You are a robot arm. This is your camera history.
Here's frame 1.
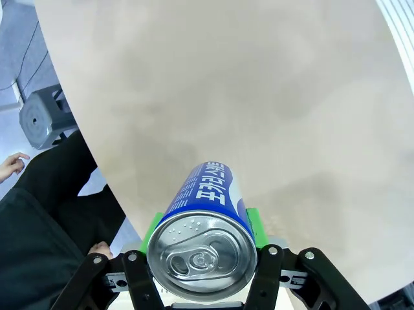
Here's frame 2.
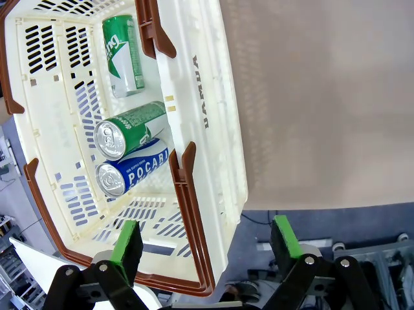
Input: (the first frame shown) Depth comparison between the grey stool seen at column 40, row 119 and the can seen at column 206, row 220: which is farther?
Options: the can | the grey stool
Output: the grey stool
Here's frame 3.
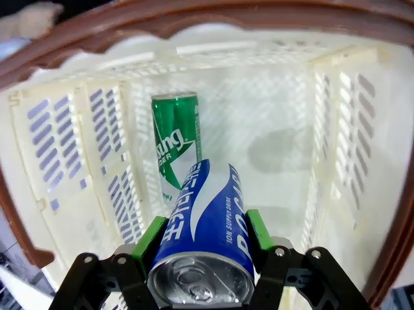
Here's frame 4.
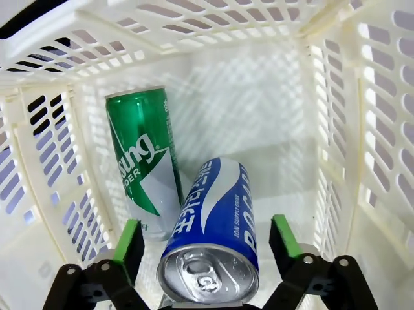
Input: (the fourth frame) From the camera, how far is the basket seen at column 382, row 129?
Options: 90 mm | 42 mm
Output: 90 mm
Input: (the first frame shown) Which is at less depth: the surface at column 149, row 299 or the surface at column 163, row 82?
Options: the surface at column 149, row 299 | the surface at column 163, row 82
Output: the surface at column 149, row 299
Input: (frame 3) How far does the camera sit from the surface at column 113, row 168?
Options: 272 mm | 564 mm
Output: 272 mm
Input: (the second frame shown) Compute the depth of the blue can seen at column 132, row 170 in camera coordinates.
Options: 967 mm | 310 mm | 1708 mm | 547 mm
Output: 310 mm
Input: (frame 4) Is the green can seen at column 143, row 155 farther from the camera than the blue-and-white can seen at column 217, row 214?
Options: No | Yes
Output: Yes
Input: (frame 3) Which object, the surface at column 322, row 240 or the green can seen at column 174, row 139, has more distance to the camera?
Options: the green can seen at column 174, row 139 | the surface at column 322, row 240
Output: the green can seen at column 174, row 139
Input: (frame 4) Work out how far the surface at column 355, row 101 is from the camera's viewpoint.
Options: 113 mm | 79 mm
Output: 113 mm
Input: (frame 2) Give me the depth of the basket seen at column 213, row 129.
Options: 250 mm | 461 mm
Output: 250 mm
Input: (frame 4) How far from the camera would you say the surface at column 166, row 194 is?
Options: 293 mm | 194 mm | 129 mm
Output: 194 mm
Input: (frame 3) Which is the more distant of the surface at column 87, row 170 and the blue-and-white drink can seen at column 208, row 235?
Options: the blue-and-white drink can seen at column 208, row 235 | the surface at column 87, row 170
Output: the surface at column 87, row 170
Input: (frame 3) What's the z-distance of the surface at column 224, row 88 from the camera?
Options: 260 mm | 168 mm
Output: 260 mm
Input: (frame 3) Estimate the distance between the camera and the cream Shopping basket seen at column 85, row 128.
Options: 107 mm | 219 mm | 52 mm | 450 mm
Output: 219 mm
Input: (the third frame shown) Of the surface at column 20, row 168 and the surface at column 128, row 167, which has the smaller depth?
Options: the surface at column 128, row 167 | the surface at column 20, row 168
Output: the surface at column 20, row 168
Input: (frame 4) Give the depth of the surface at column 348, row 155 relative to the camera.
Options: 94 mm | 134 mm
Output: 134 mm
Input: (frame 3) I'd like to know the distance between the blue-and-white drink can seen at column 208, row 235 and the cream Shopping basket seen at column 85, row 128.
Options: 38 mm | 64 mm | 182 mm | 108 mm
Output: 182 mm
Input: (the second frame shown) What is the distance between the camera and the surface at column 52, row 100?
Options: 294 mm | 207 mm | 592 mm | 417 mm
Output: 294 mm
